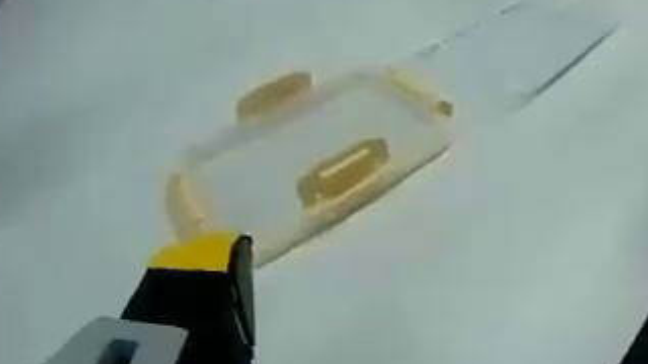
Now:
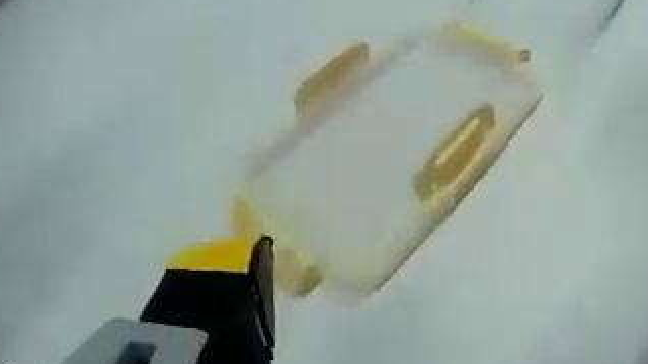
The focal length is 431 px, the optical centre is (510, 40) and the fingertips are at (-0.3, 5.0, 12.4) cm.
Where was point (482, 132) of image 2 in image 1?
[373, 161]
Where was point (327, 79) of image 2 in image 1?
[274, 97]
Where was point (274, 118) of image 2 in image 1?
[227, 121]
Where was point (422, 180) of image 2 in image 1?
[305, 187]
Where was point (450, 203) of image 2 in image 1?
[335, 215]
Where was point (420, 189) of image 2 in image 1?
[303, 194]
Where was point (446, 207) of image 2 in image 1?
[330, 217]
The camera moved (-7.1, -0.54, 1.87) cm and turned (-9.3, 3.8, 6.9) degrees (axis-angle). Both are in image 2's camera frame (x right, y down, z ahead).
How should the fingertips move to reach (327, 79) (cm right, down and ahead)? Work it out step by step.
Same point in image 1: (274, 97)
Lens distortion: too large to triangulate
Estimated depth ~ 23.4 cm
Right of the camera ~ -10.7 cm
Down from the camera ~ 2.3 cm
From the fingertips = (right, down, depth) - fingertips = (-10.7, 2.3, 23.4) - (-0.3, 5.0, 12.4) = (-10.4, -2.7, 11.0) cm
Between the fingers? no
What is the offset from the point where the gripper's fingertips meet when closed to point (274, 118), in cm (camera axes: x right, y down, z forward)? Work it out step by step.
Same point in image 1: (227, 121)
Lens distortion: too large to triangulate
Estimated depth ~ 24.5 cm
Right of the camera ~ -15.2 cm
Down from the camera ~ 5.0 cm
From the fingertips = (right, down, depth) - fingertips = (-15.2, 5.0, 24.5) - (-0.3, 5.0, 12.4) = (-14.9, 0.0, 12.1) cm
Between the fingers? no
